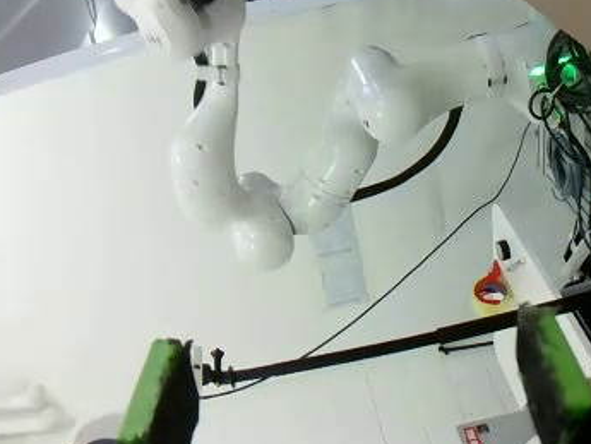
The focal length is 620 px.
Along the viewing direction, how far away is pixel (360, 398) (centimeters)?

321.9

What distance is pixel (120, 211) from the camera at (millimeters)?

2427

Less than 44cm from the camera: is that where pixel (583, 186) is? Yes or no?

No.

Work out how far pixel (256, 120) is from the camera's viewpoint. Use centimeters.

221.2

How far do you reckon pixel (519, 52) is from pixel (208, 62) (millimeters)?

518

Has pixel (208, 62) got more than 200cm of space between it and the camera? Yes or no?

No.

